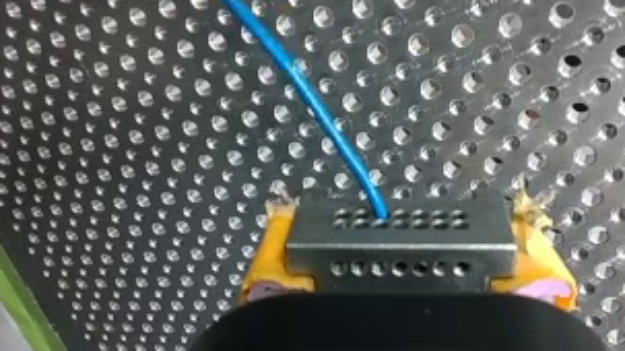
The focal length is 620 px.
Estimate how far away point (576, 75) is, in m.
0.245
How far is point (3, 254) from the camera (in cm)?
46.6
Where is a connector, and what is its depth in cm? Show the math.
Pixel: (397, 261)
Edges: (287, 252), (511, 240)
Span in the image = sqrt((511 - 287)^2 + (252 - 240)^2) = 224 px
Real span ≈ 4.3 cm
Depth = focal length * real span / span in the image = 620 * 4.3 / 224 = 11.9 cm
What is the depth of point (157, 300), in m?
0.425
